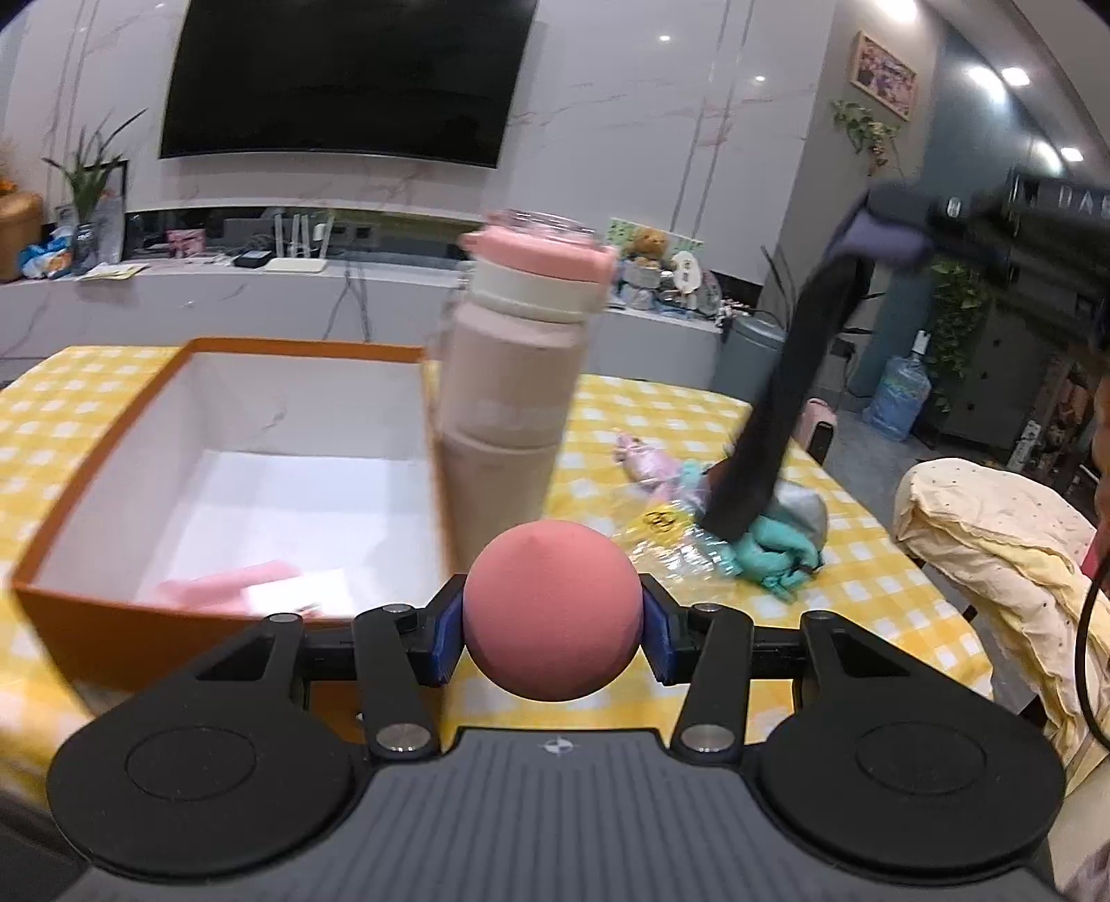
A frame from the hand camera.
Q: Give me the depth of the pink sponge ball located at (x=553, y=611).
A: Approximately 12 cm
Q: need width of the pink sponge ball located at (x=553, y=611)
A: Approximately 4 cm
